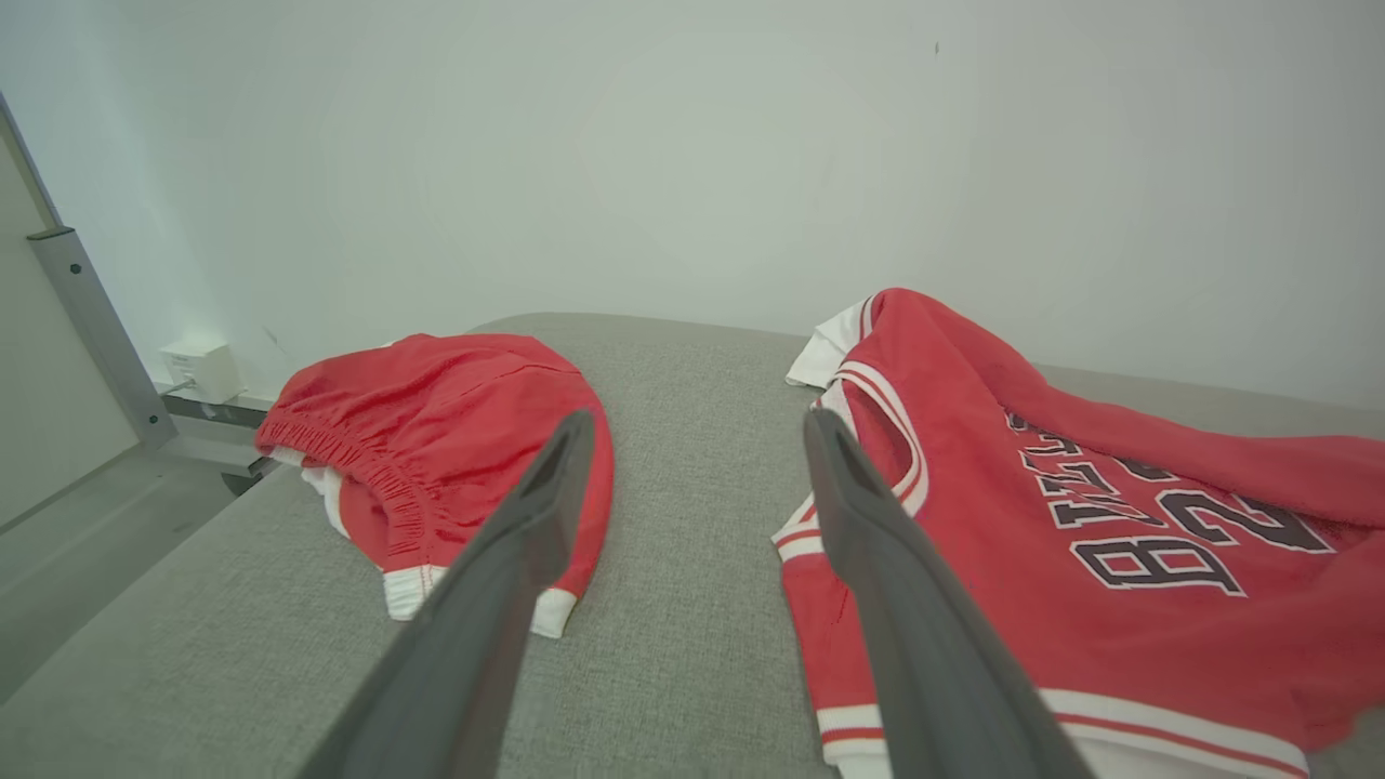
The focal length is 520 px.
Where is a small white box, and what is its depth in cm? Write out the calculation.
Position in the image: (199, 360)
Endpoints: (191, 341), (215, 402)
Size in the image = sqrt((215 - 191)^2 + (402 - 341)^2) = 66 px
True size: about 10.4 cm
Distance from the camera = focal length * true size / size in the image = 520 * 10.4 / 66 = 81.9 cm
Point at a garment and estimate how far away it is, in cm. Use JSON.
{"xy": [1161, 548], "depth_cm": 24.2}
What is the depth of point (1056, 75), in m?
0.47
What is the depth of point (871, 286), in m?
0.59
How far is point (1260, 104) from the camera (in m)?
0.45
